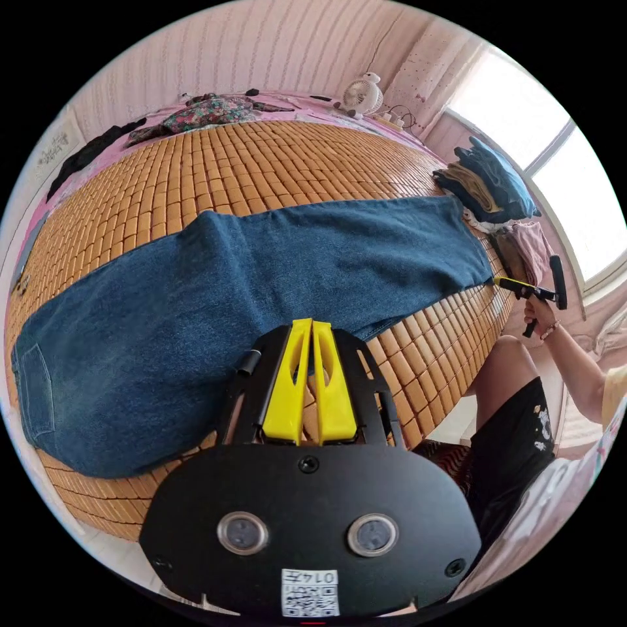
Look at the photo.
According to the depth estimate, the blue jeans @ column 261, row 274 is 18.9 centimetres from the camera.
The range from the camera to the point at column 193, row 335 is 14.6 centimetres.
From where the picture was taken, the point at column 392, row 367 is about 20.7 centimetres away.
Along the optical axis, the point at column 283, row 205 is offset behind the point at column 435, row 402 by 4.5 centimetres.
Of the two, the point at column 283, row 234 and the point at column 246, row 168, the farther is the point at column 246, row 168.
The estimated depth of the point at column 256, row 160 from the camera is 27.7 centimetres.
